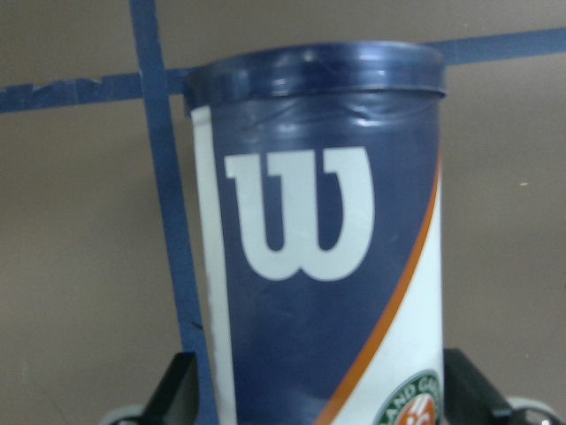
<question>Robot, is the can at (318, 222) under 4 cm from your finger tips? True or false?</question>
<answer>False.</answer>
